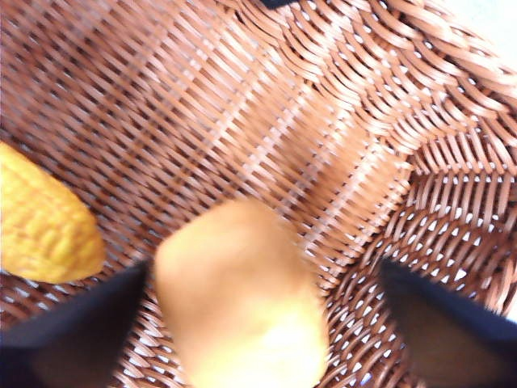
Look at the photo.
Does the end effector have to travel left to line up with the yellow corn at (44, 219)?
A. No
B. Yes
B
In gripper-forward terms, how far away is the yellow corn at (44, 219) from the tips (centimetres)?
1.7 centimetres
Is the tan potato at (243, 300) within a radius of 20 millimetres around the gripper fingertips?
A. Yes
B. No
B
